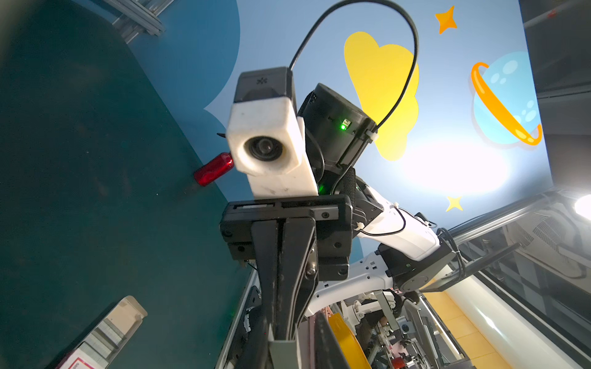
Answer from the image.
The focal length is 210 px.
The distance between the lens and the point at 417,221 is 0.322 m.
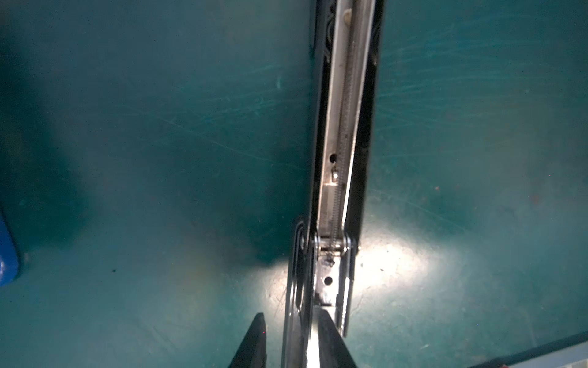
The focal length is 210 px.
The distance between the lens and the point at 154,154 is 0.107 m.
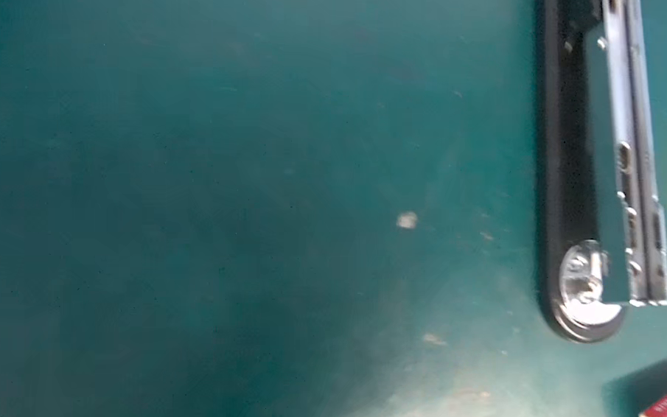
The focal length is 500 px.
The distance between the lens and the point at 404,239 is 0.167 m.
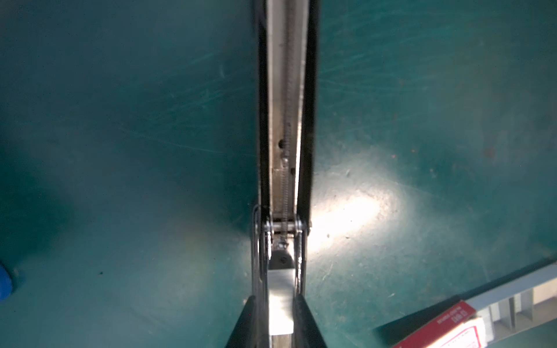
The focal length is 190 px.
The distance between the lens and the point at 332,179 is 0.111 m.
